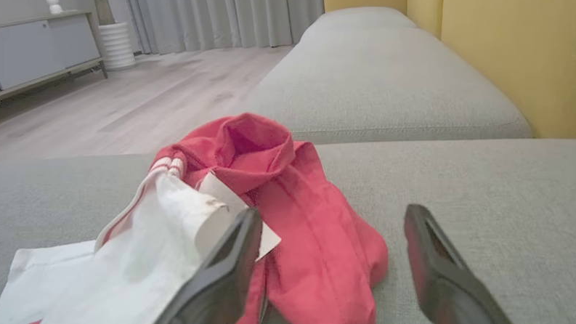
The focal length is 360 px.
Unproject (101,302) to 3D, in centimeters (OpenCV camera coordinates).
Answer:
(-9.2, 7.0, 18.3)

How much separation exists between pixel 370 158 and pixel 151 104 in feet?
6.474

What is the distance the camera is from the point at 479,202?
278 mm

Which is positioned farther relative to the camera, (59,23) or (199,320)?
(59,23)

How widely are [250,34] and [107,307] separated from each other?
3774mm

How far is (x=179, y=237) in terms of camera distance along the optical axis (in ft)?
0.595

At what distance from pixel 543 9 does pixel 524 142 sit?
0.320 meters

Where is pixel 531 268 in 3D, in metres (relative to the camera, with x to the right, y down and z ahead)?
(0.156, 0.068, 0.209)

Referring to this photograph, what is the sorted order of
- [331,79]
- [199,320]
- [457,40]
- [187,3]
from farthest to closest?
[187,3], [457,40], [331,79], [199,320]

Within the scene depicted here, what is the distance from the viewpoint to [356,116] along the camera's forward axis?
60.1 centimetres

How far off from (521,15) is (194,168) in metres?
0.731

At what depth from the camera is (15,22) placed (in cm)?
223.4

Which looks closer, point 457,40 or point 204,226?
point 204,226

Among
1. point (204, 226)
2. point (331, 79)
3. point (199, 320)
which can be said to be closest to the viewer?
point (199, 320)

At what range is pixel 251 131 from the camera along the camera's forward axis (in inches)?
10.07

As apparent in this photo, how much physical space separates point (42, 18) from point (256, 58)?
144.6cm

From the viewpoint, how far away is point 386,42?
1.103m

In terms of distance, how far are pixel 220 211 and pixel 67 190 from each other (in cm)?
29.3

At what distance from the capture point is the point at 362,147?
424 mm

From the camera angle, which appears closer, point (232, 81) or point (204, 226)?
point (204, 226)

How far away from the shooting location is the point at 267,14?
141.07 inches

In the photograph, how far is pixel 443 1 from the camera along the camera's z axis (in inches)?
56.01

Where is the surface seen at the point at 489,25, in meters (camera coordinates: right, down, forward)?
(0.487, -0.332, 0.839)
